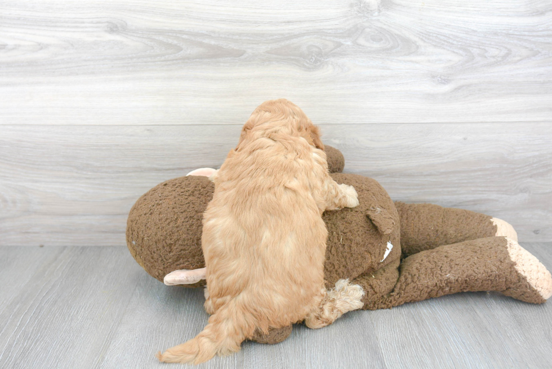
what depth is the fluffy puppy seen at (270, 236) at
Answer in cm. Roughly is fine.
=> Approximately 63 centimetres
